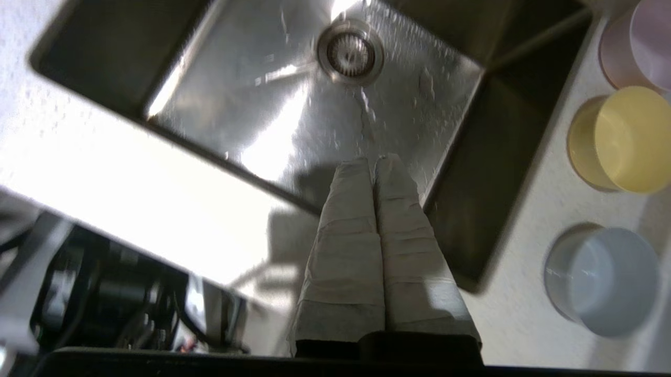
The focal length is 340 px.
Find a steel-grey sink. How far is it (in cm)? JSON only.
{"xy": [293, 99], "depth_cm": 57.6}
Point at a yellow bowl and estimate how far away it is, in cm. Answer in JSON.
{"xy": [624, 138], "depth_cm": 40.8}
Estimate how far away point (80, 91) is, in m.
0.319
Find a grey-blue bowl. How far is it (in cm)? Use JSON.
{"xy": [603, 279], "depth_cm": 40.3}
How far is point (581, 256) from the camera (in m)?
0.402
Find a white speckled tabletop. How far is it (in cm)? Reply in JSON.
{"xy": [529, 252], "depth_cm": 39.6}
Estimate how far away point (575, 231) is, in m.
0.406
